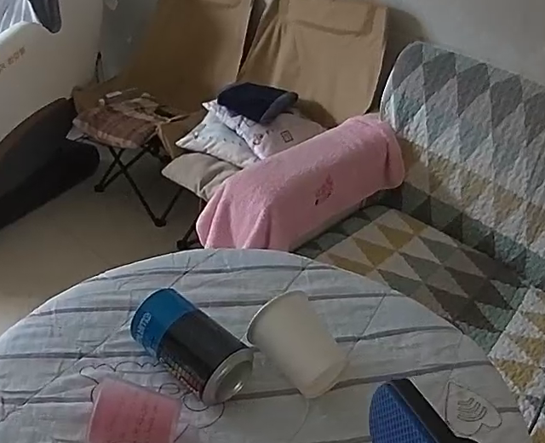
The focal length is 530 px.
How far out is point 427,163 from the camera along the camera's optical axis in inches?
56.28

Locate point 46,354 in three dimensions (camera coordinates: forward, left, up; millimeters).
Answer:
(489, 227, -138)

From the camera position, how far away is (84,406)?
44.3 cm

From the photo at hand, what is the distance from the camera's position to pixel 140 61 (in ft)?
7.15

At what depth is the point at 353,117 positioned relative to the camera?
4.907 feet

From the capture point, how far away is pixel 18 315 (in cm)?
152.1

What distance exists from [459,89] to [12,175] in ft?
5.18

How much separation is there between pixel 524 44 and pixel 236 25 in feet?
3.55

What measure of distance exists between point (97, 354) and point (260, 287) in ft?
0.68

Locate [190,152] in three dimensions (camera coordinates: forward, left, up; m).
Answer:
(1.667, 0.261, 0.221)

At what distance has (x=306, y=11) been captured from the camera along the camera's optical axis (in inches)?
67.95

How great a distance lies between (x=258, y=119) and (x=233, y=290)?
3.418 feet

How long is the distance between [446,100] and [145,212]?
4.112 ft

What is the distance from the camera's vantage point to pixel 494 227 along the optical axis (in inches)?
53.00

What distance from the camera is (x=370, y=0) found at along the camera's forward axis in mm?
1579

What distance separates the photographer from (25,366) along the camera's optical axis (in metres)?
0.47

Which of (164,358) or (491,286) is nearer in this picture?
(164,358)

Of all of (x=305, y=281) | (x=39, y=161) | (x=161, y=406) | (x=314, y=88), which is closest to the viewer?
(x=161, y=406)

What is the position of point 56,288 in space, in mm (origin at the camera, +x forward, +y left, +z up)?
(1652, 721, -227)

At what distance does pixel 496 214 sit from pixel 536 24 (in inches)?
22.03

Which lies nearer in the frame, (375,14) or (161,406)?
(161,406)

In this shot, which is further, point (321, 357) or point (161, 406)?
point (321, 357)

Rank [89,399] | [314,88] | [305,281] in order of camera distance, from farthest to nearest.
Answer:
[314,88] > [305,281] > [89,399]
